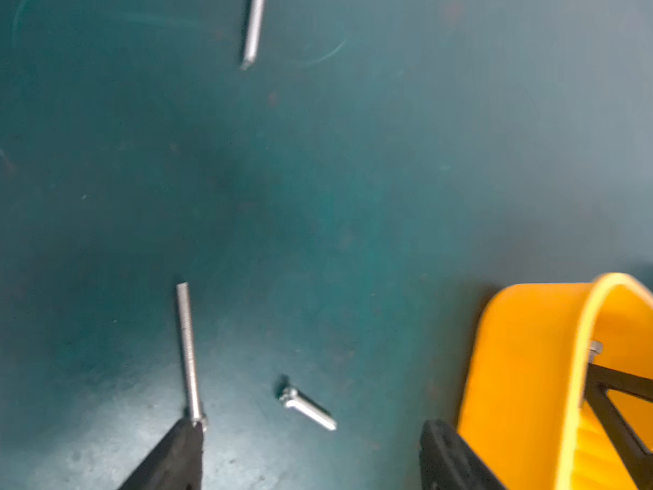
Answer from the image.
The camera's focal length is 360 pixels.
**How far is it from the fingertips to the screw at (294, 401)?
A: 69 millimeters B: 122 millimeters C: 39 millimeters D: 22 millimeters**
A

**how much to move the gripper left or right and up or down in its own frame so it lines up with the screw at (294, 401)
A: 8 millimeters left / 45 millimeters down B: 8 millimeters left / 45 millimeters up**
A

